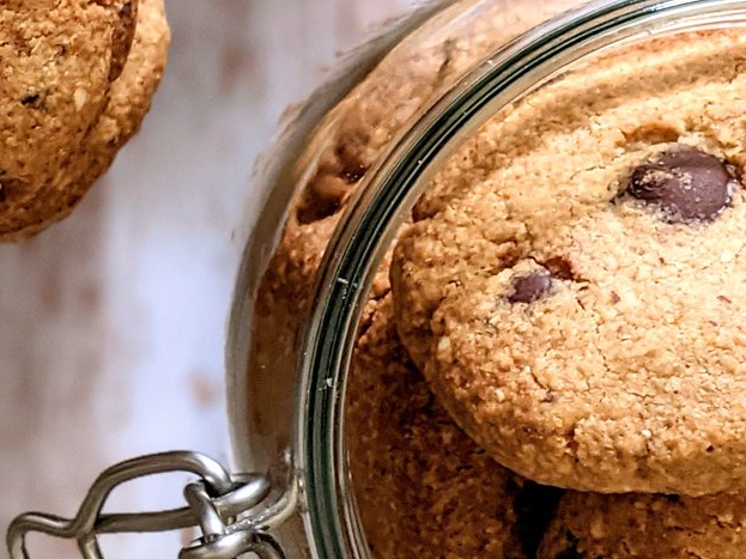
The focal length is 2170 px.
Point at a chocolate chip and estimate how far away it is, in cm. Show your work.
Location: (684, 184)
Opposite edges: (626, 183), (739, 186)
Size in pixels = √((739 − 626)² + (186 − 183)²) = 113 px
True size ≈ 1.0 cm
Distance = focal length × true size ÷ size in pixels = 2170 × 1.0 ÷ 113 = 19.2 cm
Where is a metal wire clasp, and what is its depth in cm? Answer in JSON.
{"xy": [216, 547], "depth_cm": 19.9}
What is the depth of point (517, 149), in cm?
20.6
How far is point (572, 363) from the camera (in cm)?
19.4
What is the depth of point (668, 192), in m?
0.199
